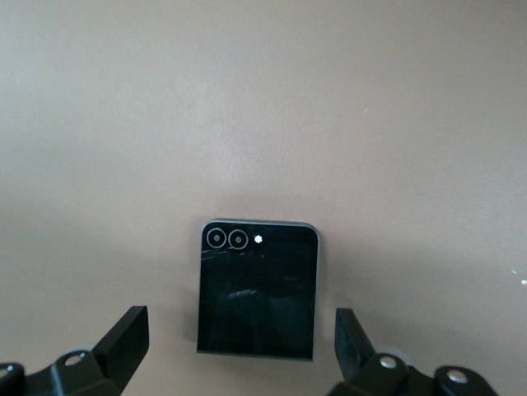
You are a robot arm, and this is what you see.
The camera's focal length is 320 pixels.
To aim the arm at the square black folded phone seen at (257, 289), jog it 6 millimetres right and 0 millimetres up.
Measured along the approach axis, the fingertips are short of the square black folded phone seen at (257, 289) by 34 millimetres.
